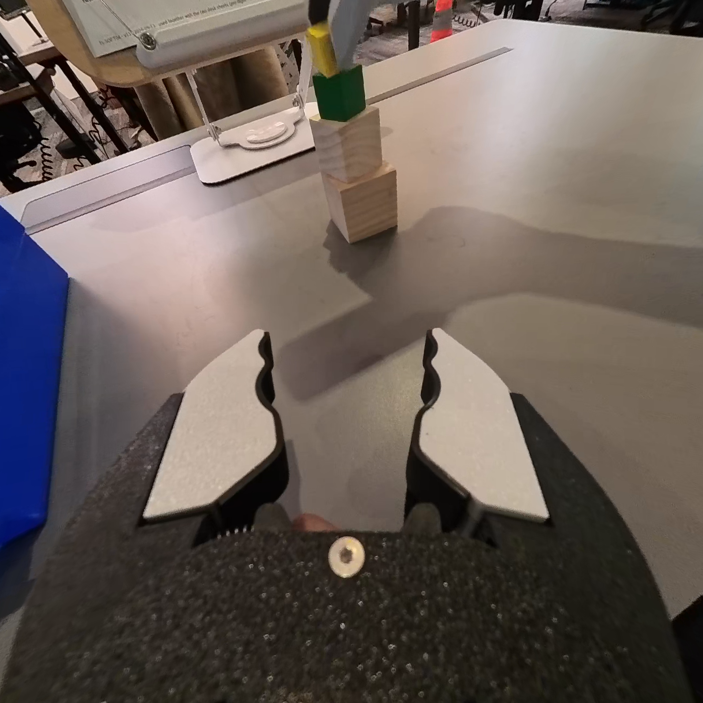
Compute the depth of the large plain wooden cube near 361,201 in camera coordinates.
Estimated at 248 millimeters.
closer one? the sheet holder near 171,30 / the medium plain cube near 350,148
The medium plain cube, I think.
Distance from camera: which is greater, the blue bin near 26,380 or the grey table near 532,190?
It would be the grey table.
What distance is the point at 146,215 from the camera at?
Depth: 369 millimeters.
In this picture, how far from the camera is the point at 177,608?
It's 43 millimeters away.
Depth order question: does the green cube near 338,95 come after the point at 477,574 going away from the camera? Answer yes or no.
Yes.
